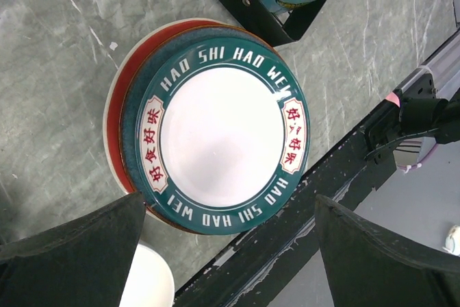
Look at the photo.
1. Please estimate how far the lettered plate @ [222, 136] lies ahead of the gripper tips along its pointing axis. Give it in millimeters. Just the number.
142
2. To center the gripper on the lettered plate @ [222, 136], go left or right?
left
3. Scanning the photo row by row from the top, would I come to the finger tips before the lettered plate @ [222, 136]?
no
